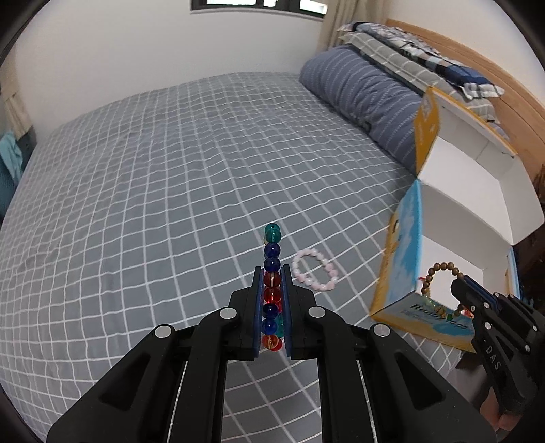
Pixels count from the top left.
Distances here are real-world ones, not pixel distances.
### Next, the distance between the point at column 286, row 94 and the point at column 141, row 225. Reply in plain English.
The estimated distance from the point at column 141, row 225 to the point at column 286, row 94 is 31.2in.

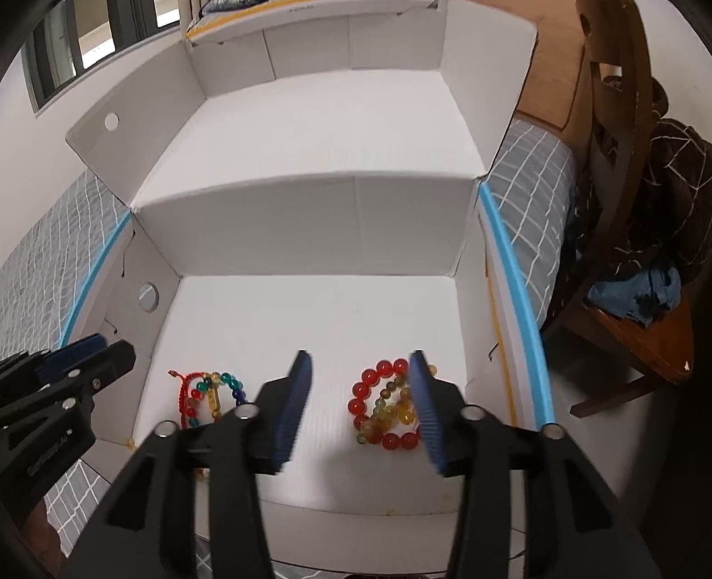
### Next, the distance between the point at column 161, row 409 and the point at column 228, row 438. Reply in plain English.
The estimated distance from the point at column 228, row 438 to the point at column 161, row 409 is 9.2in.

